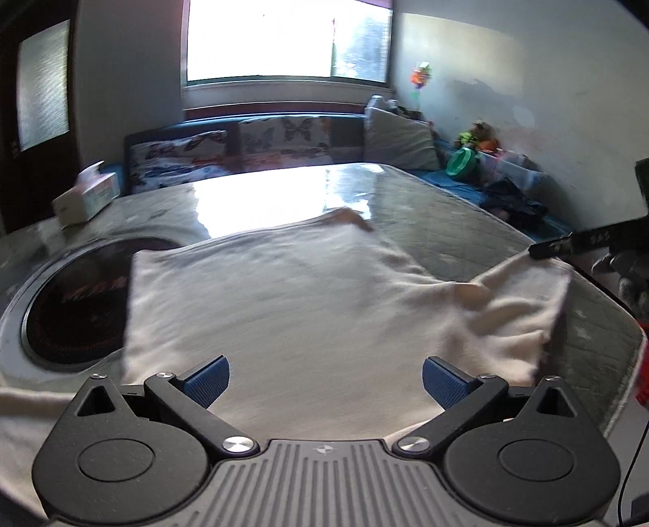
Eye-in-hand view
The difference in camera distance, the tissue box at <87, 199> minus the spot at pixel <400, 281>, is 0.111 m.
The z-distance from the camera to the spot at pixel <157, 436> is 0.057 m.
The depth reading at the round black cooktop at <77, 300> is 0.241 m.
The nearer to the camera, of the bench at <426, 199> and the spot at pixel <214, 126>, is the bench at <426, 199>.
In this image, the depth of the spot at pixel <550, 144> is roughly 1.389 m.
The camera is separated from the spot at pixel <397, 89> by 2.556 m.
